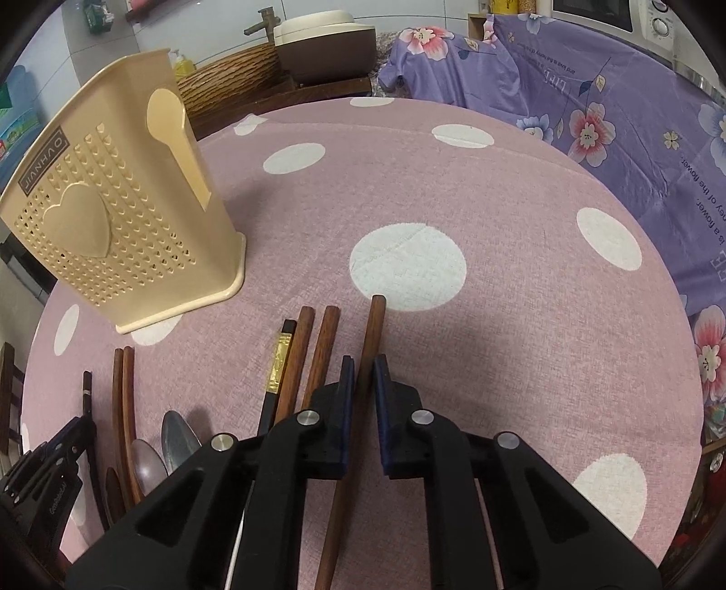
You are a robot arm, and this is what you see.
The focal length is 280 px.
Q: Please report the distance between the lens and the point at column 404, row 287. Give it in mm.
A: 155 mm
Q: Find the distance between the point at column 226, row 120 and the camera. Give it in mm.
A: 522 mm
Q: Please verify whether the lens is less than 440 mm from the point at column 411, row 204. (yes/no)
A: yes
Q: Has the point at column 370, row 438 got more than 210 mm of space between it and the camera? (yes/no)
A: no
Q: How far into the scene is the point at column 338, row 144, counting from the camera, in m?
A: 0.271 m
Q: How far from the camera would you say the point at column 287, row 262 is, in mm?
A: 177 mm
